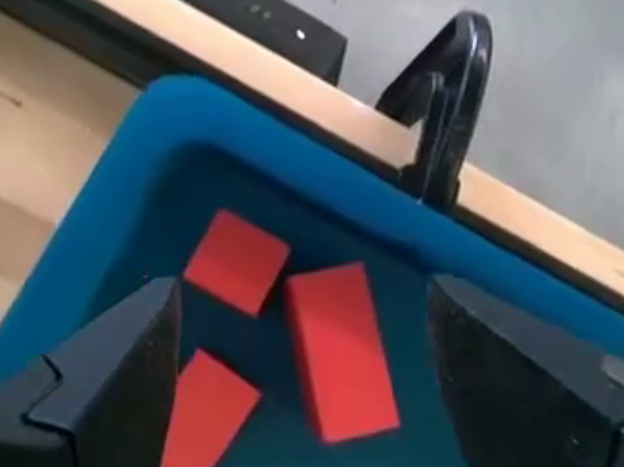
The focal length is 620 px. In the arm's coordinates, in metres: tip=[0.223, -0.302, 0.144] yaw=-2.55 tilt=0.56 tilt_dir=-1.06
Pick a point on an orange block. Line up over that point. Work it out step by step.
Orange block: pixel (236, 261)
Going straight down, the gripper lands at: (263, 311)
Gap right in the image ≈ -0.010 m
Gap up in the image ≈ 0.019 m
Image right, in the arm's axes = (cos(yaw), sin(yaw)) = (cos(-2.55), sin(-2.55)) = (-0.830, -0.558)
Image up, in the arm's axes = (-sin(yaw), cos(yaw)) = (0.558, -0.830)
Move = gap right × image right + gap up × image up = -0.010 × (-0.830, -0.558) + 0.019 × (0.558, -0.830) = (0.019, -0.010) m
Goal = tip + move = (0.223, -0.302) + (0.019, -0.010) = (0.242, -0.312) m
Distance to move = √(0.019² + (-0.010)²) = 0.021 m
Lined up to begin with (within 0.02 m)? 0.021 ≥ 0.02, so no
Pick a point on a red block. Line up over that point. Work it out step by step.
Red block: pixel (343, 366)
Going straight down, the gripper lands at: (263, 311)
Gap right in the image ≈ 0.029 m
Gap up in the image ≈ -0.020 m
Image right, in the arm's axes = (cos(yaw), sin(yaw)) = (cos(-2.55), sin(-2.55)) = (-0.830, -0.558)
Image up, in the arm's axes = (-sin(yaw), cos(yaw)) = (0.558, -0.830)
Move = gap right × image right + gap up × image up = 0.029 × (-0.830, -0.558) + (-0.020) × (0.558, -0.830) = (-0.035, 0.000) m
Goal = tip + move = (0.223, -0.302) + (-0.035, 0.000) = (0.188, -0.302) m
Distance to move = √((-0.035)² + 0.000²) = 0.035 m
Lined up to begin with (within 0.02 m)? 0.035 ≥ 0.02, so no
